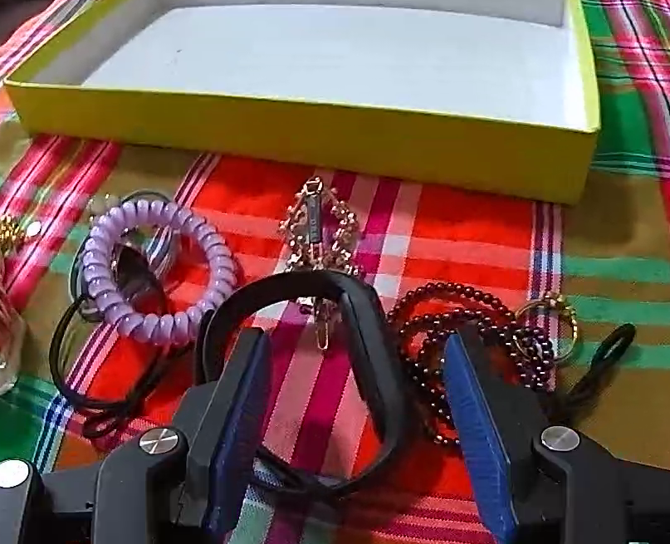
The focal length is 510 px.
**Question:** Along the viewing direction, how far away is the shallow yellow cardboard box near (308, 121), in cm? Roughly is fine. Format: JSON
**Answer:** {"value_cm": 17}

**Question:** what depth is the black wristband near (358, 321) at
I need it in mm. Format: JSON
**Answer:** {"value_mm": 133}

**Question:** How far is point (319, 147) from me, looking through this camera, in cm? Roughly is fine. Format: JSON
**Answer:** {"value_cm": 18}

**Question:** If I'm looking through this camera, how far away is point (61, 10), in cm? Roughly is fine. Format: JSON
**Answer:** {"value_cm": 35}

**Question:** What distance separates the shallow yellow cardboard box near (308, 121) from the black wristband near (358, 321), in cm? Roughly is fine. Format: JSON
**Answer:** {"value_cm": 8}

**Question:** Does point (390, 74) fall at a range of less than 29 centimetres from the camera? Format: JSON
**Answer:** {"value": true}

